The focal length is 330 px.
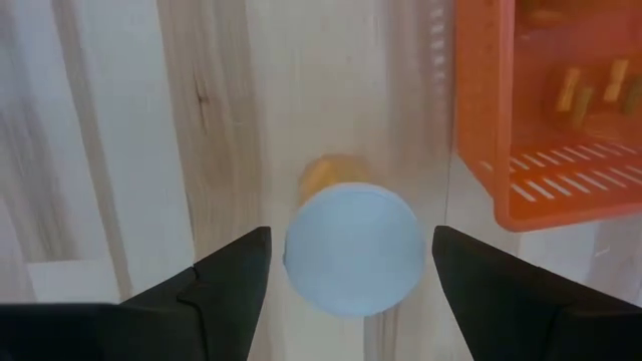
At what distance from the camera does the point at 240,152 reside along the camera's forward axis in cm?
15.7

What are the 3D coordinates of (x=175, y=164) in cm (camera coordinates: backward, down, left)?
(-15.7, -0.8, 7.1)

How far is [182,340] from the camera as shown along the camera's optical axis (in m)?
0.052

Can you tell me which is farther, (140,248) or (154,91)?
(140,248)

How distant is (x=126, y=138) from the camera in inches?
5.98

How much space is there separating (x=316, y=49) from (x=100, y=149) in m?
0.112

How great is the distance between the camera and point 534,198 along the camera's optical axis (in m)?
0.124

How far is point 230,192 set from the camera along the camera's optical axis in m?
0.162

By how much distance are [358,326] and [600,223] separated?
14.7cm

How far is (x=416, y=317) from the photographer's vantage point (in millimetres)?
189

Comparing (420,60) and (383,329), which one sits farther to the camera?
(383,329)

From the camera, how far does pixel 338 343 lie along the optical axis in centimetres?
19.1

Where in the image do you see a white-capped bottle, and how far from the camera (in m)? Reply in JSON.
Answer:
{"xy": [350, 246], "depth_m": 0.099}

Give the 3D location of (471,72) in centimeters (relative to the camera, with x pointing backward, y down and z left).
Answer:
(-12.7, -4.3, -5.9)

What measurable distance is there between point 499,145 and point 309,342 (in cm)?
15.1

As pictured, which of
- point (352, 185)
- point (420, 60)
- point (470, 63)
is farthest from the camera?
point (420, 60)

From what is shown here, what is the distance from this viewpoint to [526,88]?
0.503 ft

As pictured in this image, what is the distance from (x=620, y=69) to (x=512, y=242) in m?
0.096
